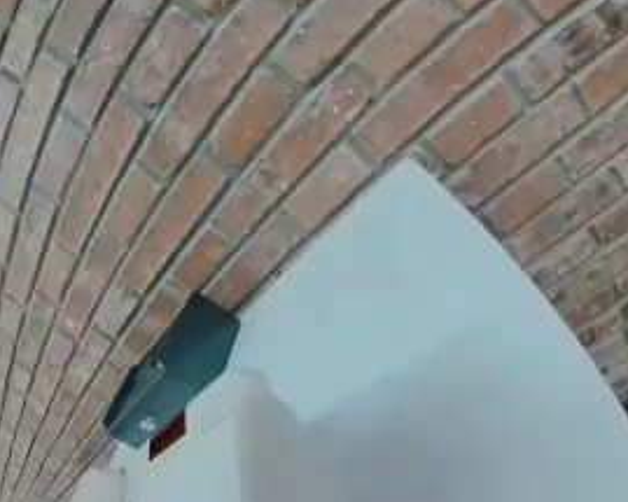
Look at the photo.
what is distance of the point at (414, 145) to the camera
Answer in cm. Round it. 41 centimetres
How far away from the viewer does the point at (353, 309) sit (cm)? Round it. 29 centimetres
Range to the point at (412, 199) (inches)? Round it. 13 inches
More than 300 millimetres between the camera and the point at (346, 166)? Yes
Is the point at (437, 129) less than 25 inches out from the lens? Yes
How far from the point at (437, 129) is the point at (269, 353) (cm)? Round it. 31 centimetres
